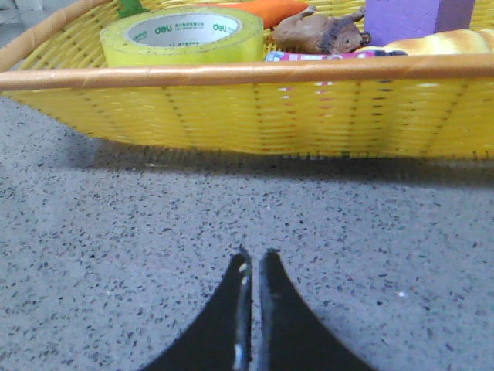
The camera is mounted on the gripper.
- Quick one: is the orange carrot toy farther from the lens than the yellow basket at <398, 106>, or closer? Answer in JSON.
- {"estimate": "farther"}
- Which side is the purple block at <391, 19> on compared to the orange carrot toy in the image, right or left? Answer in JSON.
- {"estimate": "right"}
- Need to move the gripper toward the yellow basket at <398, 106> — which way sideways should it go? Answer in JSON.
- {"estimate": "right"}
- To get to the yellow basket at <398, 106>, does the purple block at <391, 19> need to travel up or down in the frame? Answer in JSON.
- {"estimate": "down"}
- Which vertical direction in the frame gets the orange carrot toy over to the yellow basket at <398, 106>? Answer in JSON.
- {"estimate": "down"}
